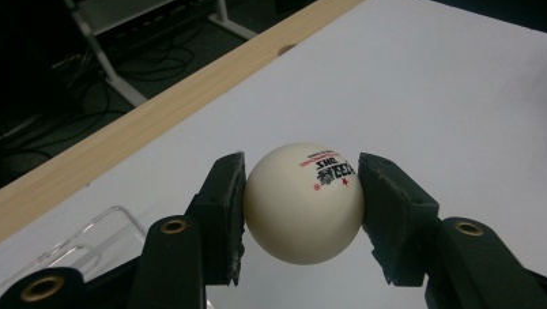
Question: what depth is pixel (418, 97) at
Answer: ~0.374 m.

Question: Is pixel (305, 298) in front of pixel (312, 90), as seen from the camera?
Answer: Yes.

Question: what is distance of pixel (336, 179) to the camera
Answer: ~0.074 m.

Question: How far into the scene is pixel (114, 139), counting from the camera?
Answer: ~0.386 m.

